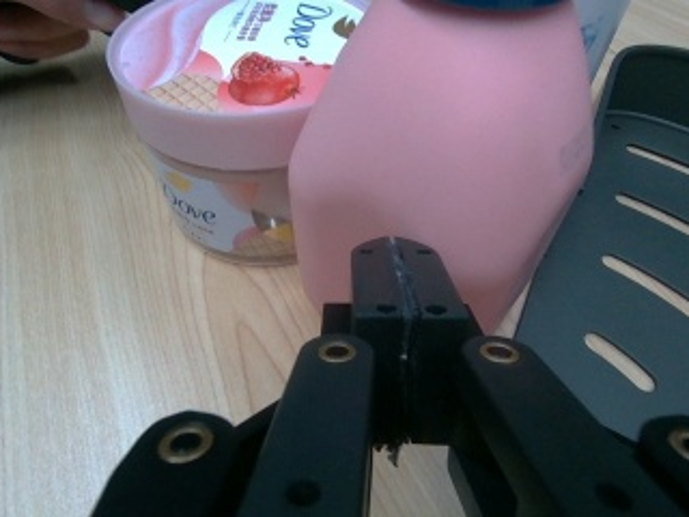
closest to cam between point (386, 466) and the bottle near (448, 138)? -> The bottle near (448, 138)
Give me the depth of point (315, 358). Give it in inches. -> Approx. 2.8 inches
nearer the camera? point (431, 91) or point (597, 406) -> Point (431, 91)
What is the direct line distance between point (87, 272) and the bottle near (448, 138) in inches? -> Approx. 6.1 inches
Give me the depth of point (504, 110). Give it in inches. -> Approx. 3.4 inches
